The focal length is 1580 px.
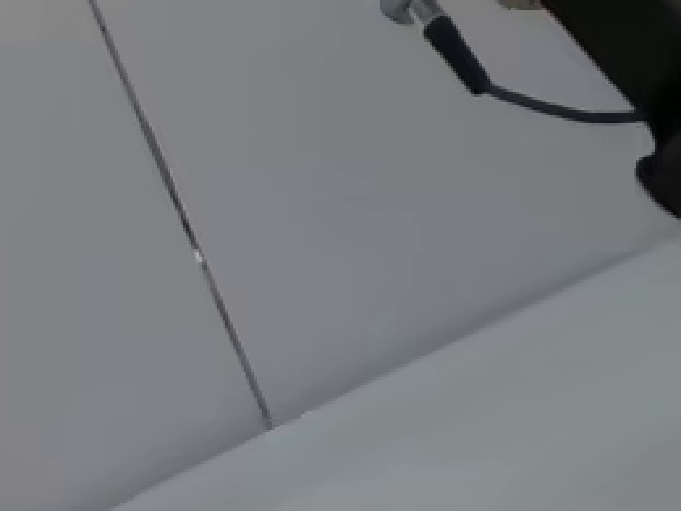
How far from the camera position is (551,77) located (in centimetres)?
103.8

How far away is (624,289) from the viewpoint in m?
0.99

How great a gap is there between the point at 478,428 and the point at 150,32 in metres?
0.32

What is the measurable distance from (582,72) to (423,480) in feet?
1.14

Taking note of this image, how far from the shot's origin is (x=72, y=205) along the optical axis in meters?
0.98

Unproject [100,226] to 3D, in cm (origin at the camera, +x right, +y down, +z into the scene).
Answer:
(-14.5, -1.8, 98.7)

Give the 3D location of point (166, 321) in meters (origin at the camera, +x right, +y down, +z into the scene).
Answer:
(-0.108, 0.041, 1.003)

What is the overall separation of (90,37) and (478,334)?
1.003 ft

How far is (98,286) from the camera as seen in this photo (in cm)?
99.1

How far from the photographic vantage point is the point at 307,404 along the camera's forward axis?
102.9cm

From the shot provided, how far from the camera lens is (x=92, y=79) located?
974 millimetres

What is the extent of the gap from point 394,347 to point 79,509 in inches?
8.64

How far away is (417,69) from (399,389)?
206 millimetres

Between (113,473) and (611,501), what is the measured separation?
0.40m

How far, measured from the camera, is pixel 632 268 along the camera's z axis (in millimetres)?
1030

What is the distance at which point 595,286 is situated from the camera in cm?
102.1

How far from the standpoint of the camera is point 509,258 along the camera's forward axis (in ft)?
3.44

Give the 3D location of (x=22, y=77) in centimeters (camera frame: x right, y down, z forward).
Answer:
(-18.8, -10.6, 96.3)
